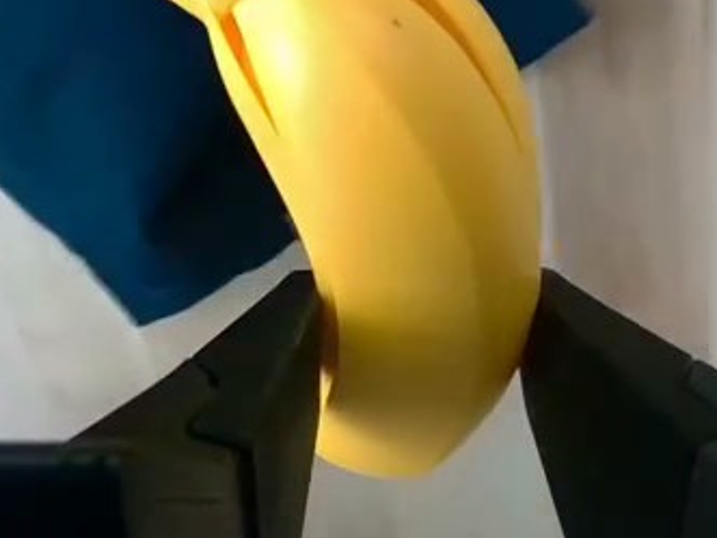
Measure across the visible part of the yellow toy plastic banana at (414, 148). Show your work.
Physical size ≈ 3.3 cm
Edge pixels: (284, 195), (528, 108)
Size in pixels = √((528 - 284)² + (195 - 108)²) = 259 px
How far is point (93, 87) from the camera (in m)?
0.15
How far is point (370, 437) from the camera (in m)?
0.10
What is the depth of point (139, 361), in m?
0.24
